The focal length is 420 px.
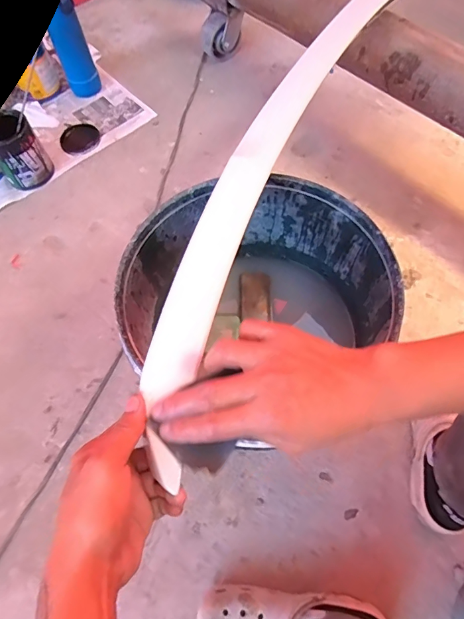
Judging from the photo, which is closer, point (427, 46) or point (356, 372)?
point (356, 372)

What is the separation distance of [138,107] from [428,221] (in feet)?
2.395

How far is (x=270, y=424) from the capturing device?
28.4 centimetres

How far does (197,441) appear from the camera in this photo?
29.5 centimetres

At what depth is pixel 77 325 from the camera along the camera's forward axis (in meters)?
0.794

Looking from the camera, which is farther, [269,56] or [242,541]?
[269,56]

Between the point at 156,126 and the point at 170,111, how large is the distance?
0.200 feet

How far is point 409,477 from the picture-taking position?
642mm

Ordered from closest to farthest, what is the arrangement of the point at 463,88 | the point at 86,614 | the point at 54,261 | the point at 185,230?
the point at 86,614
the point at 185,230
the point at 463,88
the point at 54,261

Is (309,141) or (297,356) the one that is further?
(309,141)

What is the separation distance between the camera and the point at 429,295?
78.1 cm

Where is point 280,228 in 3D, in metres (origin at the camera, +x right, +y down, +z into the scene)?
(0.068, -0.113, 0.585)

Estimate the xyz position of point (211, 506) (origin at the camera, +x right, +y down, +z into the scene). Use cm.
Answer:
(-3.2, 30.4, 64.5)

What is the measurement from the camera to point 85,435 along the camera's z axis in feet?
2.325

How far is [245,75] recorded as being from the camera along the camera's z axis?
1.064 metres

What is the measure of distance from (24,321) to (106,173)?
384mm

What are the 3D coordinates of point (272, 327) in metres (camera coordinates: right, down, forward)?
(0.031, 0.014, 0.321)

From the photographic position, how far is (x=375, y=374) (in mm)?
296

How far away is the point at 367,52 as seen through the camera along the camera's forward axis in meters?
0.759

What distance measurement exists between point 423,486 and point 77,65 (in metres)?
1.148

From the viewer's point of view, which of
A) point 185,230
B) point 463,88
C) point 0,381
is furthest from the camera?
point 0,381

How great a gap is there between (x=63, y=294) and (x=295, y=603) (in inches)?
25.46

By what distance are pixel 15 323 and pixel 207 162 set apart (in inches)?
20.91
